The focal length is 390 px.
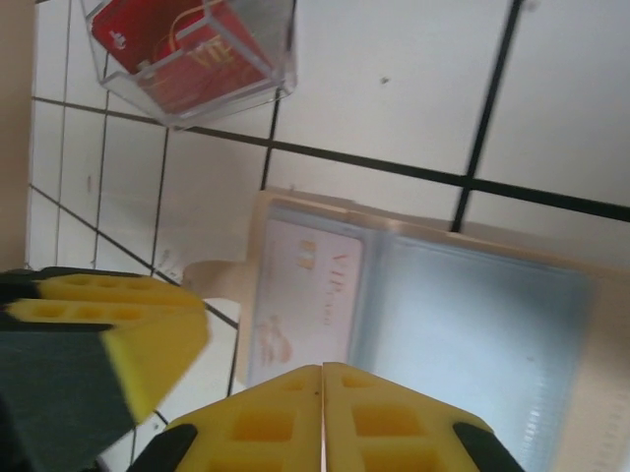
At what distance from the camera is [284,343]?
178mm

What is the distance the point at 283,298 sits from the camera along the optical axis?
17.7 cm

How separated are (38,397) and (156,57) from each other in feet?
0.50

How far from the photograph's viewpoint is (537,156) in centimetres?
11.6

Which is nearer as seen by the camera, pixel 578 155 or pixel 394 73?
pixel 578 155

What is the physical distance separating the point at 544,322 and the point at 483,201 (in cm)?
4.1

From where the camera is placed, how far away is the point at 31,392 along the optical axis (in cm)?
11.4

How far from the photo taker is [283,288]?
177 mm

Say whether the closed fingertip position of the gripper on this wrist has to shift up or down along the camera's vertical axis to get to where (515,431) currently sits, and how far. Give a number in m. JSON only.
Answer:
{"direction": "down", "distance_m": 0.023}

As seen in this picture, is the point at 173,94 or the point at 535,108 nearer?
the point at 535,108

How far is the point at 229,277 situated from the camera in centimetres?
21.6

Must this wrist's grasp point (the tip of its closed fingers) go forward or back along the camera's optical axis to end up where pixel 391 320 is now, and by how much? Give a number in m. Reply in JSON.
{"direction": "forward", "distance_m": 0.048}

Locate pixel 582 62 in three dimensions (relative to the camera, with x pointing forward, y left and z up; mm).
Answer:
(108, -75, 50)

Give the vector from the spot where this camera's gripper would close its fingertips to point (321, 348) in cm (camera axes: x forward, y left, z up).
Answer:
(7.0, -0.1, -1.1)

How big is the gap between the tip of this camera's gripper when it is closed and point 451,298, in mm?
56

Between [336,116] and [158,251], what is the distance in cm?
16.5

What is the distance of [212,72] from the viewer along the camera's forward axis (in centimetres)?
17.7

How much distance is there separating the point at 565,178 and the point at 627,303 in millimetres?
38

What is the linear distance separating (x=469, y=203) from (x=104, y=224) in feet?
0.97

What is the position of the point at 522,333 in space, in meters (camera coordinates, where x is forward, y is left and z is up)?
(0.113, -0.061, -0.028)

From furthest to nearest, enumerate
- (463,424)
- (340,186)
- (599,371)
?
1. (340,186)
2. (599,371)
3. (463,424)

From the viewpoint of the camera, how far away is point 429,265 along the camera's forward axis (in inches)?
5.16

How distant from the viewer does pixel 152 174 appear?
267mm

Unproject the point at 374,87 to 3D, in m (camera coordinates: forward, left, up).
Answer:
(0.152, -0.023, 0.060)

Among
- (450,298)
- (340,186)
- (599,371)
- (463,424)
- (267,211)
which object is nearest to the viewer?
(463,424)

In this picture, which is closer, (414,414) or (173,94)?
(414,414)

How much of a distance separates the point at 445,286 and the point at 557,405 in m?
0.04
